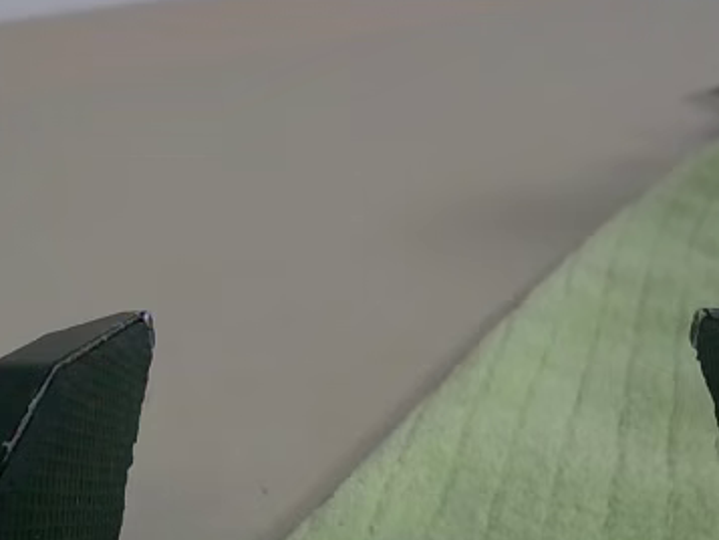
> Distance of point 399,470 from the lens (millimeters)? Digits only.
195
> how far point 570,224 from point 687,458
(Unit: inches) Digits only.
5.5
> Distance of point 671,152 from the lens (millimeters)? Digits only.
392
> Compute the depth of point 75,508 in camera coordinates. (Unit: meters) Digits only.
0.075
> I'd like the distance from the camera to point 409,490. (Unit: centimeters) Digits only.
18.9
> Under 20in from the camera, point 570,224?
yes
